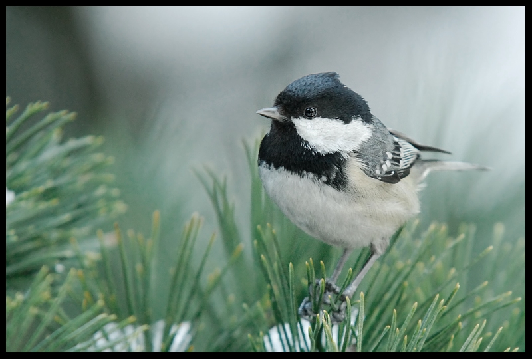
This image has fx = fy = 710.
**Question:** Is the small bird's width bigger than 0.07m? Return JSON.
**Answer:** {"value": false}

